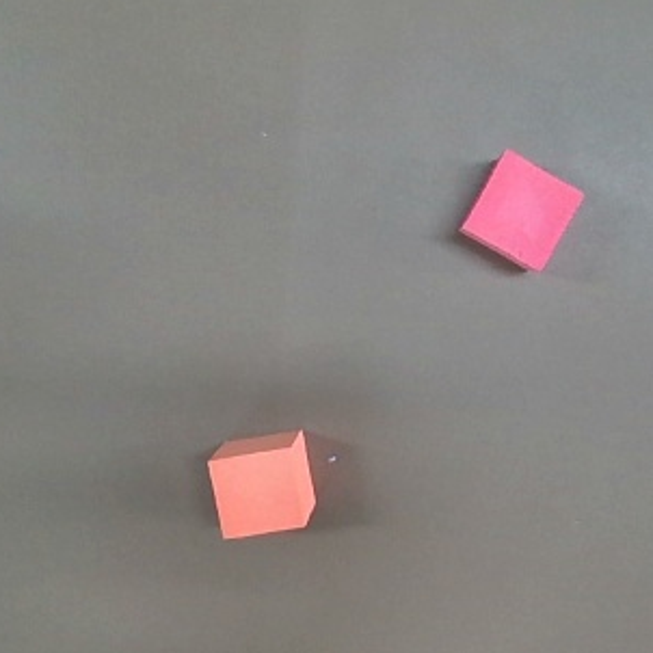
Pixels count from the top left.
If the robot exchanged the positions of the loose red cube at pixel (522,210) and the orange cube at pixel (260,485), would the loose red cube at pixel (522,210) appear on the left or right of the orange cube at pixel (260,485)? left
Treating the image as a 2D array with row 0 at the bottom, is the loose red cube at pixel (522,210) in a higher-numbered row than the orange cube at pixel (260,485)? yes
Scanning the photo from top to bottom, do you reach the orange cube at pixel (260,485) before the loose red cube at pixel (522,210)? no
Suppose the orange cube at pixel (260,485) and the loose red cube at pixel (522,210) switched positions. On which side of the orange cube at pixel (260,485) would the loose red cube at pixel (522,210) then be, left or right? left
